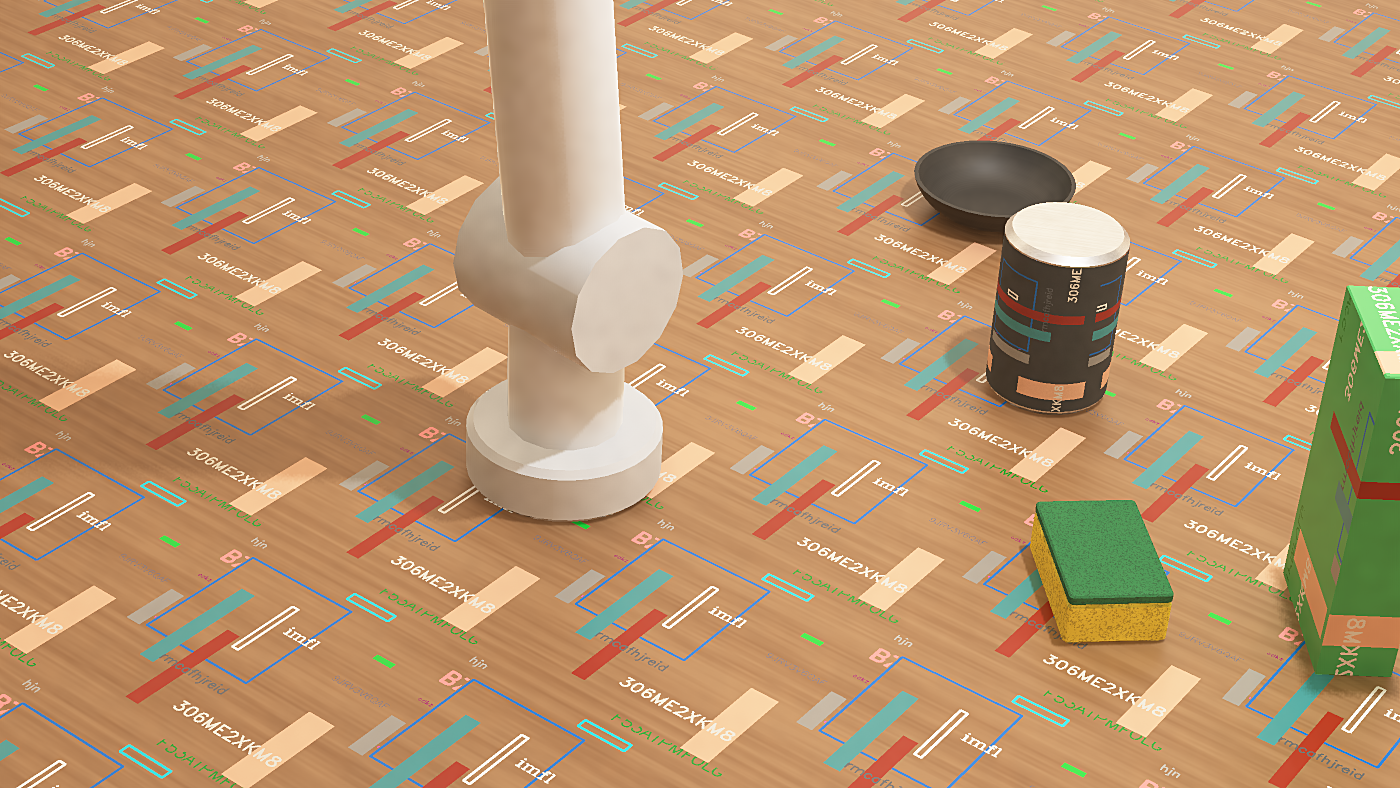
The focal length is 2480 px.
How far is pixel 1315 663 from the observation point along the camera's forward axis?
1301mm

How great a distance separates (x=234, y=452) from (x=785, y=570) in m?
0.327

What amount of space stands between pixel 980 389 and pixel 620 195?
0.312m

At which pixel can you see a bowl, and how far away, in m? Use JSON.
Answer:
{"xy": [990, 181], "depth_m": 1.733}

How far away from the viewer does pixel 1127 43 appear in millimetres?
1951

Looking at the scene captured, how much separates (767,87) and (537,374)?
0.560 metres

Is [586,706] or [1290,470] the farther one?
[1290,470]

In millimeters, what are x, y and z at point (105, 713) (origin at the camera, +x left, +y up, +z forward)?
(295, -158, 1230)

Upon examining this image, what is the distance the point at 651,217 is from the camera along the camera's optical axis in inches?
66.09

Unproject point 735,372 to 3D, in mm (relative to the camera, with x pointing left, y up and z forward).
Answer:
(-22, 13, 1521)

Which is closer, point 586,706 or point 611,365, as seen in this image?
point 586,706

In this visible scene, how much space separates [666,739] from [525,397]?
0.759ft

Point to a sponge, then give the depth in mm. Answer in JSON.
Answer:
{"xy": [1100, 571], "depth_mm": 1315}

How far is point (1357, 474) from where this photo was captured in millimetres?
1240

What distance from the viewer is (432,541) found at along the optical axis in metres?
1.362

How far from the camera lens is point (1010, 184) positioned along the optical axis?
1.730 m

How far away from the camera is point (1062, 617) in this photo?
1312mm

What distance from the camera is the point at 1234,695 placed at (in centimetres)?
128.4
